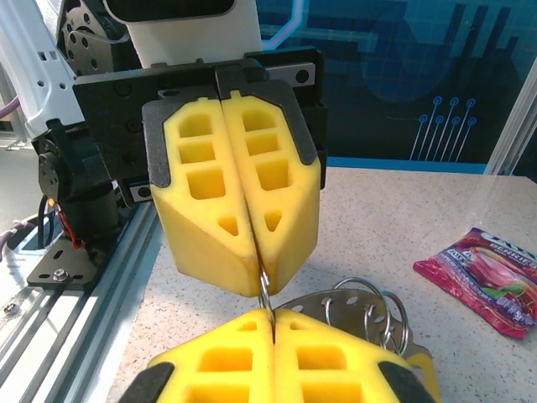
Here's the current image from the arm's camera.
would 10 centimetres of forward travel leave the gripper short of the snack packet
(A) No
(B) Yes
B
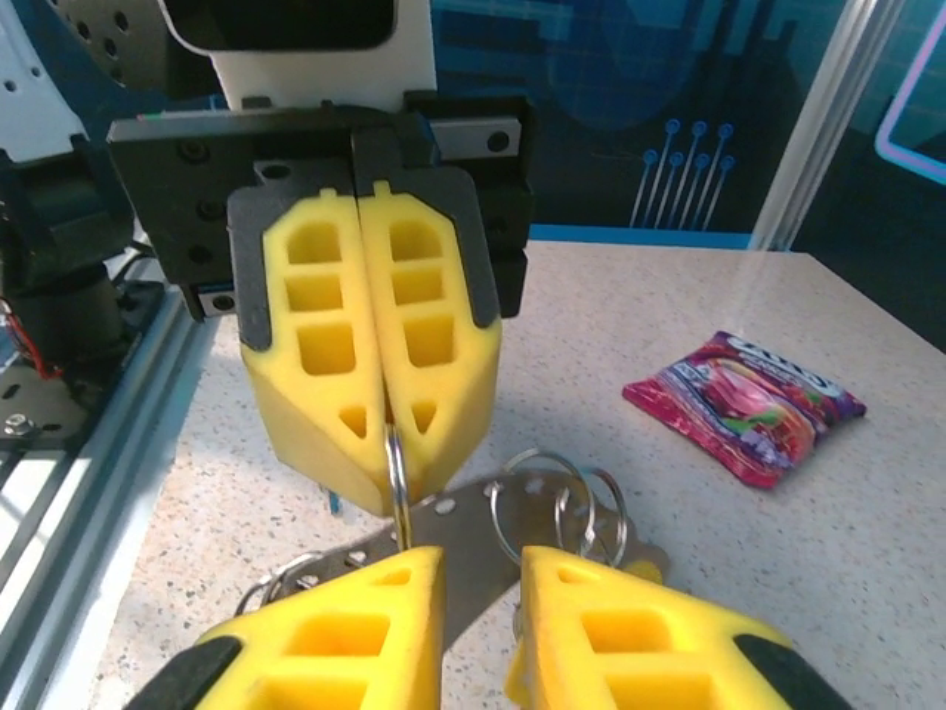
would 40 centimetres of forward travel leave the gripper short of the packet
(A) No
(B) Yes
A
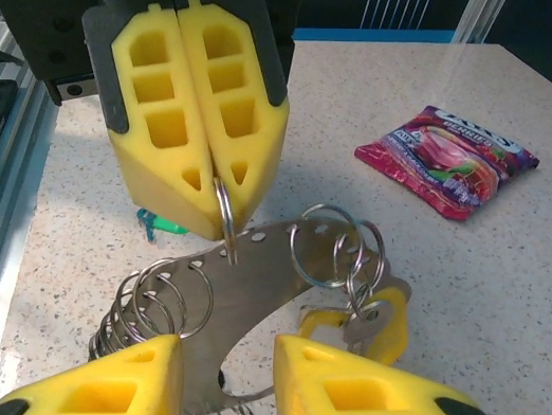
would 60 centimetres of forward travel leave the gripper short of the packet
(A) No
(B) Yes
A
